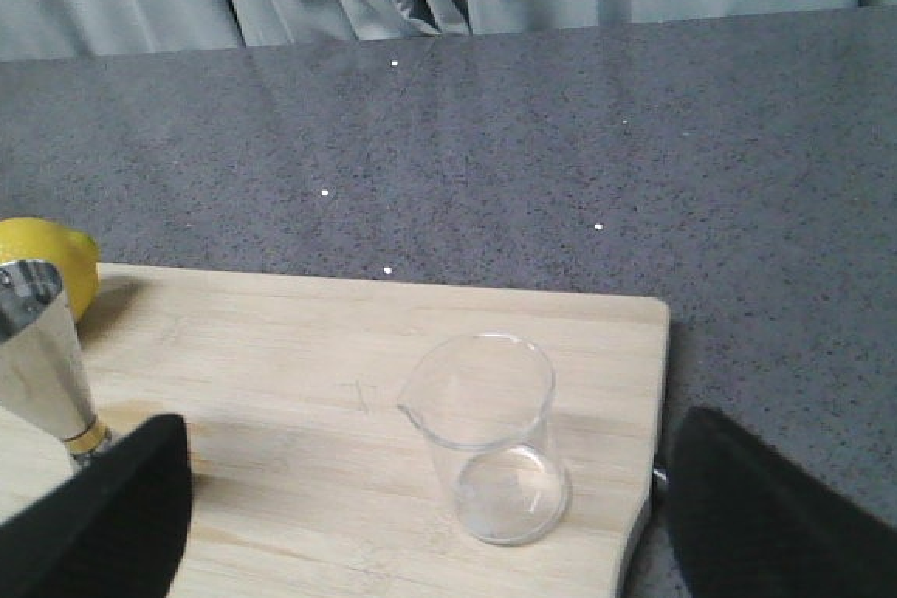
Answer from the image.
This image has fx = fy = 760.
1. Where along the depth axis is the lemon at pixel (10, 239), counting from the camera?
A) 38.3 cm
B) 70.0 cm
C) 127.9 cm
A
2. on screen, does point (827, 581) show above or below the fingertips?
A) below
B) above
A
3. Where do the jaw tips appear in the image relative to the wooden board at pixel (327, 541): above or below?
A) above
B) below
A
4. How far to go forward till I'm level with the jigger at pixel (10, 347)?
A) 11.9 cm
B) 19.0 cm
A
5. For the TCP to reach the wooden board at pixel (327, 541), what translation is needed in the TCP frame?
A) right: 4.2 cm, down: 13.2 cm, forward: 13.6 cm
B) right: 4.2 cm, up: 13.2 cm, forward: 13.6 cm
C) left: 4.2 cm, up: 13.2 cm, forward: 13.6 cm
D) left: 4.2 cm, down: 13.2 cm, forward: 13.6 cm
D
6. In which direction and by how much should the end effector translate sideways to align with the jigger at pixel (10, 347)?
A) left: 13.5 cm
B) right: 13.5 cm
A
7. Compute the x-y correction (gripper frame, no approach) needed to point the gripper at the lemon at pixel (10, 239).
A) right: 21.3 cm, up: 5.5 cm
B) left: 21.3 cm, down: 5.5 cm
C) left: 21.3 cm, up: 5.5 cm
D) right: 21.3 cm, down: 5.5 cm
B
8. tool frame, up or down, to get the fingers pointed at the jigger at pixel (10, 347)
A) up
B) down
B
